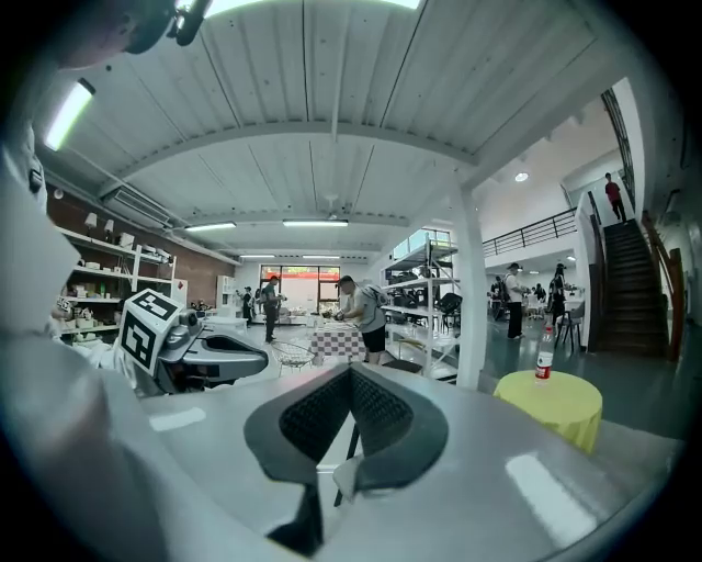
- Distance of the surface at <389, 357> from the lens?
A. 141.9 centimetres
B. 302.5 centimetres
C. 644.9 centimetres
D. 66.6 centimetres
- B
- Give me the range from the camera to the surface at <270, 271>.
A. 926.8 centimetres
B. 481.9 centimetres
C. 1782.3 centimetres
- B
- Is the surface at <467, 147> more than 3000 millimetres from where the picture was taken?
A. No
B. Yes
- A
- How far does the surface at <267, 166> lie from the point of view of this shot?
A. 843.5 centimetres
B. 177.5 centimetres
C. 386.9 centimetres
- B
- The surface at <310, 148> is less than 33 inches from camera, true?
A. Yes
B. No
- B
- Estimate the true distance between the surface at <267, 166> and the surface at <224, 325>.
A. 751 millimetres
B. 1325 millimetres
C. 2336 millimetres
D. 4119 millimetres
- C
